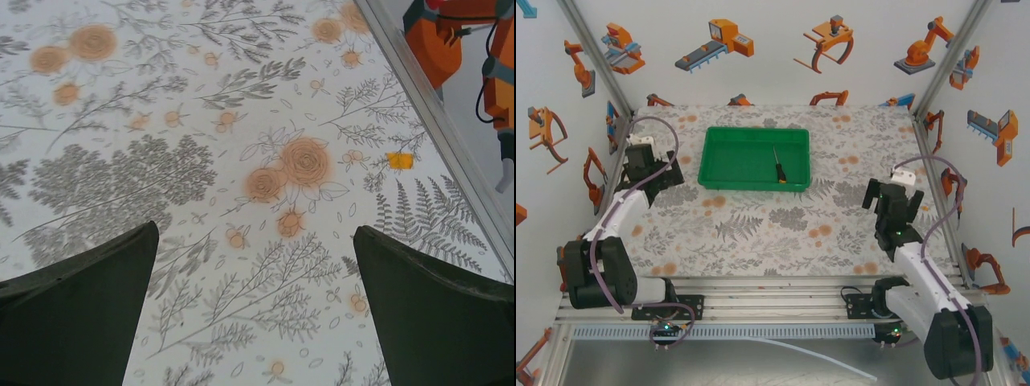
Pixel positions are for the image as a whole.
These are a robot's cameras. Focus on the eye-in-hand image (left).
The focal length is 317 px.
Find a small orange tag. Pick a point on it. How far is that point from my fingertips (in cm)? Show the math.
Where the fingertips would meet: at (254, 232), depth ~ 14.9 cm
Small orange tag: at (399, 159), depth ~ 28.1 cm
Ahead = object depth - fingertip depth = 28.1 - 14.9 = 13.2 cm
Right of the fingertips ~ 12.8 cm
Down from the fingertips ~ -4.8 cm
Distance = sqrt(ahead**2 + right**2 + down**2) = sqrt(13.2**2 + 12.8**2 + (-4.8)**2) = 19.0 cm
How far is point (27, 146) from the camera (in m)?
0.253
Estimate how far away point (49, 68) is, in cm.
27.3
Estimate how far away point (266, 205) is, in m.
0.259
